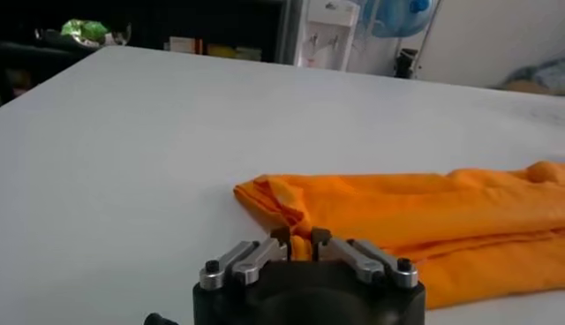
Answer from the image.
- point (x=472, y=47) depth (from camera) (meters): 1.999
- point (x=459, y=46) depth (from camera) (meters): 1.984
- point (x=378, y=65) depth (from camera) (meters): 1.992
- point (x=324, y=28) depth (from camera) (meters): 1.455
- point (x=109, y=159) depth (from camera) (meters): 0.276
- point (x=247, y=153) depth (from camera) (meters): 0.316
